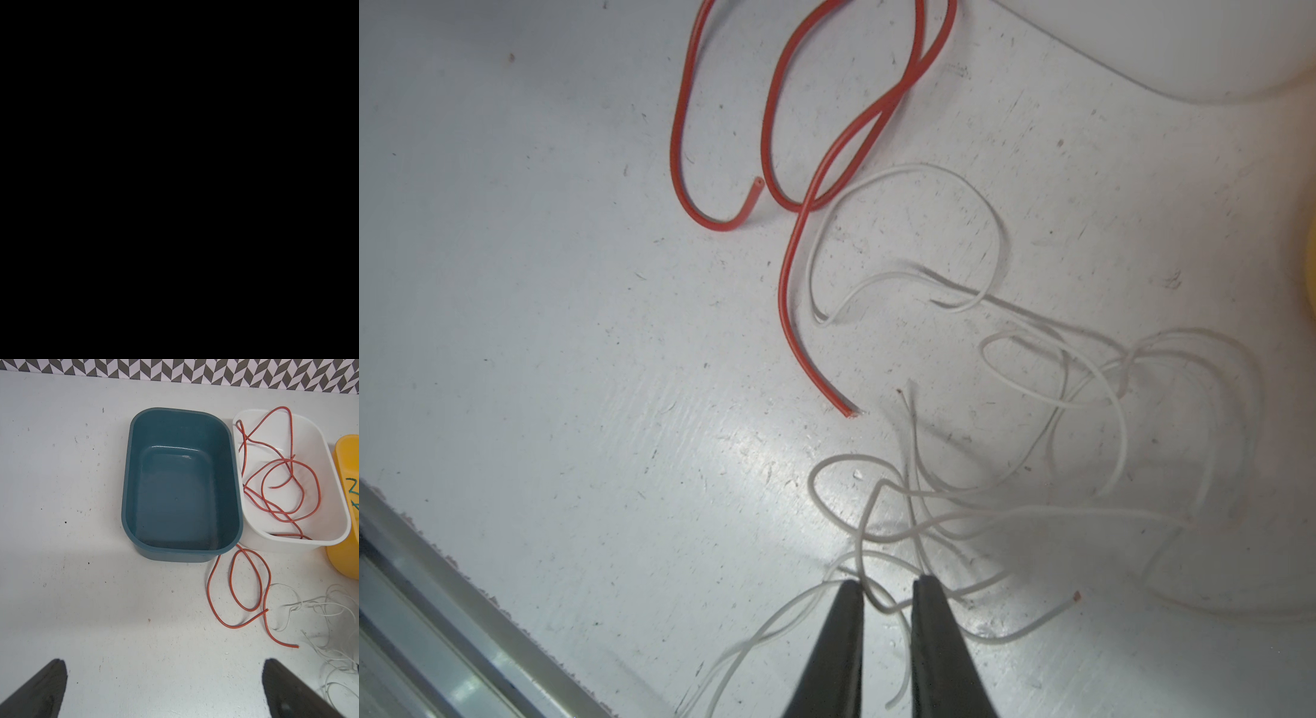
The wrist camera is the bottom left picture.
### How far would the fingers have to move in a straight line to touch the white tub located at x=335, y=489 in millimetres?
409 millimetres

